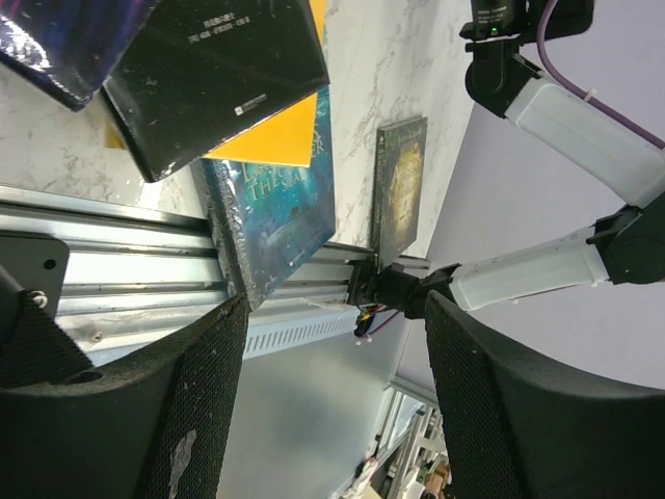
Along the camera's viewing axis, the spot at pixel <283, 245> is 38.7 cm out.
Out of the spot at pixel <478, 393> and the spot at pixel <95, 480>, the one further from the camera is the spot at pixel <478, 393>.
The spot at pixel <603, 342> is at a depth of 78.3 cm.
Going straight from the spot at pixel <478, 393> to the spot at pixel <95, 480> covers 7.4 cm.
